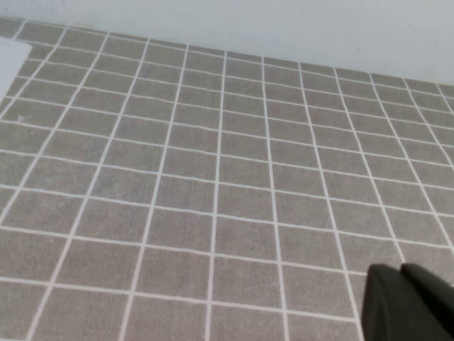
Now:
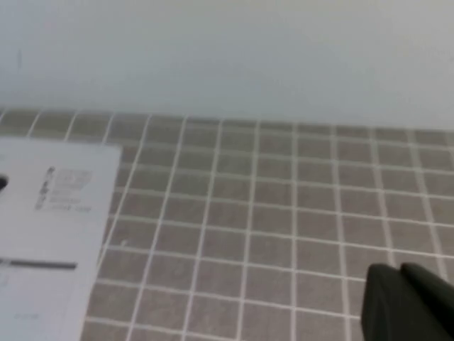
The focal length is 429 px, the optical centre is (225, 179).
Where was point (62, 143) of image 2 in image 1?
out of view
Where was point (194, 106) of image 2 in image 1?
[118, 22]
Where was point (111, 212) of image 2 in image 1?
[9, 94]
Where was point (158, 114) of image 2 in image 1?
[77, 29]
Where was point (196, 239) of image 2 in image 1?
[112, 123]
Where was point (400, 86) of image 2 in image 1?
[328, 12]
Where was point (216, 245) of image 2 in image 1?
[135, 129]
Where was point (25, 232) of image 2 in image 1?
out of view
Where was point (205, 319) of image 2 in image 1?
[118, 186]
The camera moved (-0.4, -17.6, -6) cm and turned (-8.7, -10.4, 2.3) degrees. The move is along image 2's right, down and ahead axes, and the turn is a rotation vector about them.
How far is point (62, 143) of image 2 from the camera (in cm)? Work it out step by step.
Same point in image 1: out of view, so can't triangulate
Depth by eye: about 55.6 cm
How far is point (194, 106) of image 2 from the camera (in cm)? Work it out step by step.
Same point in image 1: (118, 22)
Lens distortion: small
With the camera's turn undone = (118, 22) rotated by (8.7, 10.4, -2.3) degrees = (186, -48)
Shift in y = -48 - 106 = -154 px
Pixels from centre = -48 - 179 = -227 px
Depth = (focal length * move down - pixels from centre * move ahead) / shift = (429 * (-17.6) - (-227) * (-6)) / (-154) = (-7550.4 - 1362) / (-154) = -8912.4 / (-154) = 57.9 cm
